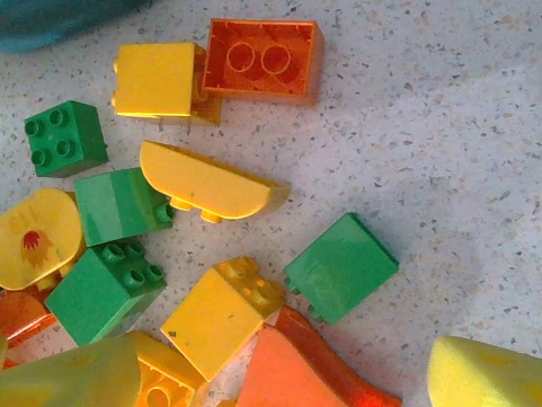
Question: From the camera's view, which side of the green block at (347, 263) should I push, right or left, to slide it toward the green brick at (112, 285)? Answer in JSON.
Answer: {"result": "right"}

Question: In which direction, left or right, would the green brick at (112, 285) travel across the frame if it were taken away from the middle? Answer in JSON.
Answer: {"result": "left"}

